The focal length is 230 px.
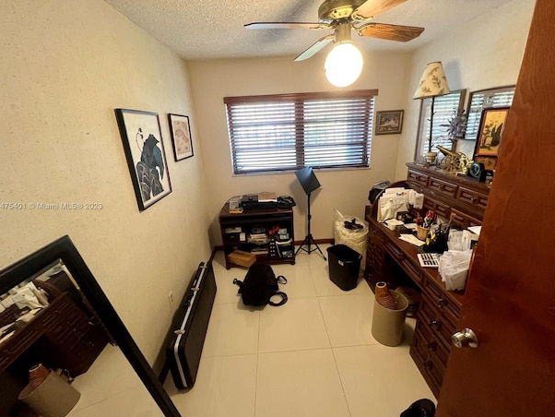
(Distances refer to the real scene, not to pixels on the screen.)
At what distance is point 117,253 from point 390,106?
3.05 m

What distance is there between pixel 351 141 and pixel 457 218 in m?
1.63

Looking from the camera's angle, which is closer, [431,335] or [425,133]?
[431,335]

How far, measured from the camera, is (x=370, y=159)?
2.97 m

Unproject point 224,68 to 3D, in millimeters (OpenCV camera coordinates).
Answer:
(-597, -1573, 2595)

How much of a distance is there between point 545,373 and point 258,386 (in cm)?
152

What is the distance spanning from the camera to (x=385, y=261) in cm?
213

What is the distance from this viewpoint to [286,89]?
2687 mm

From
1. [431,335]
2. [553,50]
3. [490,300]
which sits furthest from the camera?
[431,335]

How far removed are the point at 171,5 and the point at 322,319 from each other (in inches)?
99.6

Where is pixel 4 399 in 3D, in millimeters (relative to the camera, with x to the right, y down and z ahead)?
(-753, 524, 648)

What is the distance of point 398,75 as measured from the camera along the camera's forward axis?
2642 millimetres

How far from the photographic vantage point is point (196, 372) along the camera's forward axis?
1671mm

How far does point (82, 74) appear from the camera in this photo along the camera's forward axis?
1.10m

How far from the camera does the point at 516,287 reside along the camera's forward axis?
0.60m

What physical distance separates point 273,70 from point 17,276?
8.90ft

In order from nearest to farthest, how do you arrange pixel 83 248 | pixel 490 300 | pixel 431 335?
pixel 490 300 → pixel 83 248 → pixel 431 335

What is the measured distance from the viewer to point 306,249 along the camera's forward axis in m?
3.27

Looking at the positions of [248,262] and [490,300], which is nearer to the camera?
[490,300]

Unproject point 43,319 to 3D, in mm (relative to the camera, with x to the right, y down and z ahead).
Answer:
(-782, 371, 783)

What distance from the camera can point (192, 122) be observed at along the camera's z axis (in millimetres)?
2644

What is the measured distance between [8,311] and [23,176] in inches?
17.1

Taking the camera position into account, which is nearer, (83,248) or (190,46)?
(83,248)
